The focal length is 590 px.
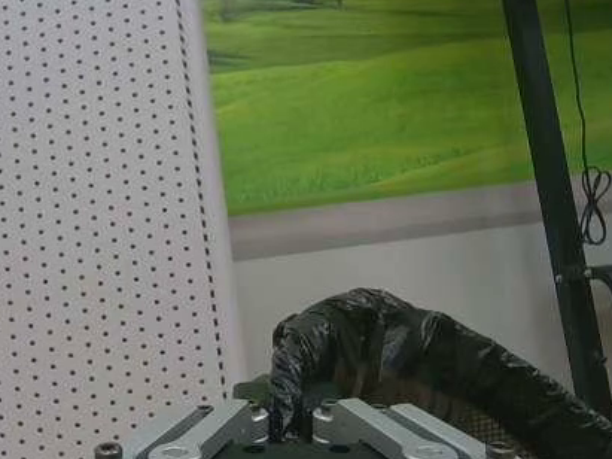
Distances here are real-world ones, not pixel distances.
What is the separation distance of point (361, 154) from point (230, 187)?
264mm

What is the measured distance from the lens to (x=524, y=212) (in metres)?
1.198

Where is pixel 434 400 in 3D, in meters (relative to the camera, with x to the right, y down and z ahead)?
(0.064, 0.086, 0.296)

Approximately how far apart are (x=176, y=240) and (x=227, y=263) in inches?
2.17

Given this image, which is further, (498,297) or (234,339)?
(498,297)

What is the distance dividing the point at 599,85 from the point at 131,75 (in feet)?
3.434

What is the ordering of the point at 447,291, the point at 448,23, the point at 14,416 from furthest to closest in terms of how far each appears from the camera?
the point at 448,23
the point at 447,291
the point at 14,416

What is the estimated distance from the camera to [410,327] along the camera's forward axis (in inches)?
11.26

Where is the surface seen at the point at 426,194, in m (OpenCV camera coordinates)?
(0.232, -0.067, 1.169)

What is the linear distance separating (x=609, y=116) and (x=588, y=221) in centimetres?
27.0

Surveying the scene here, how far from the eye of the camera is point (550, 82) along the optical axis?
1.092m

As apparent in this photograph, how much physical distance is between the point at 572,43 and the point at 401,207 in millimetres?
510

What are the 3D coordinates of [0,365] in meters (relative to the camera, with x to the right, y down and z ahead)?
(-0.282, 0.126, 0.513)

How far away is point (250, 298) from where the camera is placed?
106.8 cm

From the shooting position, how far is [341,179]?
1146mm

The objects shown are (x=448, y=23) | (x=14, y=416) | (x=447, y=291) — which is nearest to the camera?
(x=14, y=416)

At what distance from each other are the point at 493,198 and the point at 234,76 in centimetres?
56.1

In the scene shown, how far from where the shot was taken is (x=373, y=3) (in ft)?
4.000

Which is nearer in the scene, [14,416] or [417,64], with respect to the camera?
[14,416]

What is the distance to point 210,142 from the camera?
23.30 inches

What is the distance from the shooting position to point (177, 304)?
0.549m

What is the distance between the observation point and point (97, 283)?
0.540 metres

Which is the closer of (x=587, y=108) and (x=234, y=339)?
(x=234, y=339)
